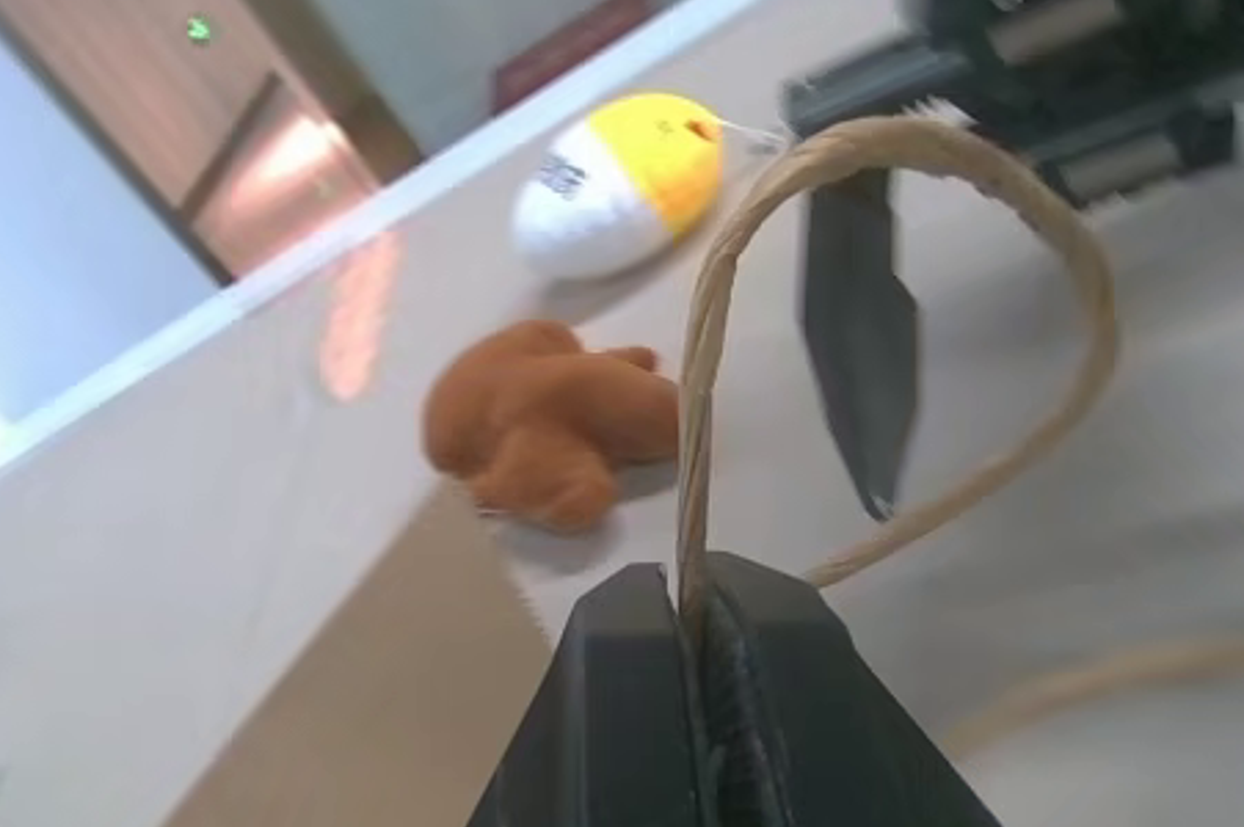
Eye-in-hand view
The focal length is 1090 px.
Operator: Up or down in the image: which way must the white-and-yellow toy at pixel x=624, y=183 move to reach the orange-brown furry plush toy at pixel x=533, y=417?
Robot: down
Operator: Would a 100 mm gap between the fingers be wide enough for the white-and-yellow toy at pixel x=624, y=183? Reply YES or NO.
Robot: YES
